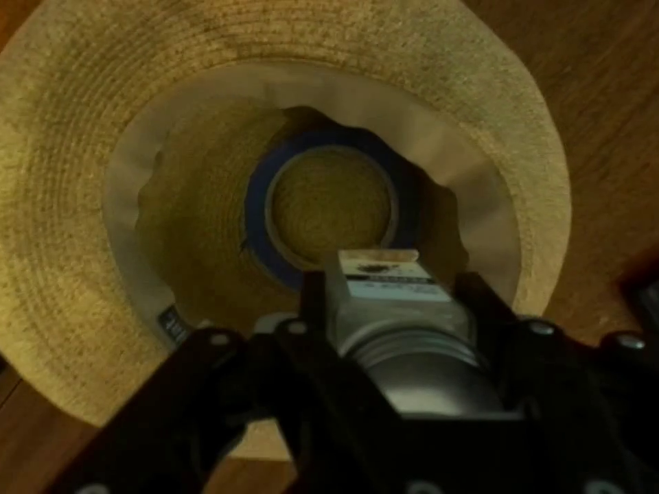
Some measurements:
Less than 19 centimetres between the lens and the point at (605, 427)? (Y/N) Y
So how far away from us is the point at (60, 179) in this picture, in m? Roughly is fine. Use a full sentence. Along the camera's viewing axis, the point at (60, 179) is 0.21 metres out.
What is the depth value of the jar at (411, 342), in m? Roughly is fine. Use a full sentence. The jar at (411, 342) lies at roughly 0.13 metres from the camera.
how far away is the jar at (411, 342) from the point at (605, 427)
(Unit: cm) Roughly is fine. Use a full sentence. Going straight from the point at (605, 427) to the jar at (411, 342) covers 5 centimetres.
